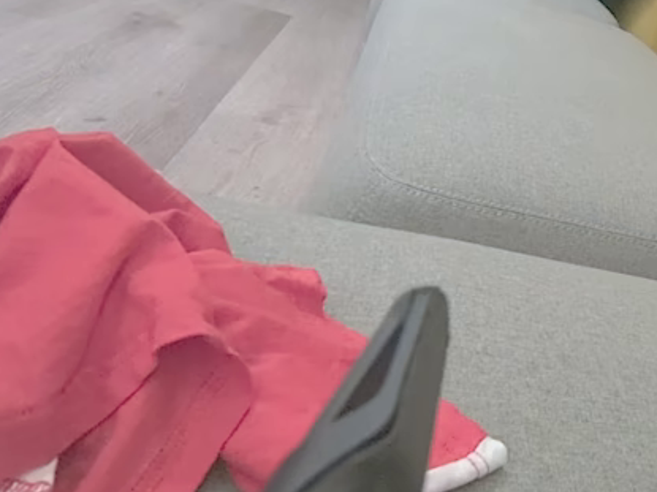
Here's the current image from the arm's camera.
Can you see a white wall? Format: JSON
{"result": false}
Where in the image can you see a crumpled garment? Format: JSON
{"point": [54, 320]}
please estimate depth for the surface at (550, 315)
(Unit: centimeters) Round it. Format: JSON
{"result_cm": 42}
Give me the direct distance from the surface at (170, 158) to the surface at (501, 70). (Unit: centimeters) Round it. Format: JSON
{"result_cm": 66}
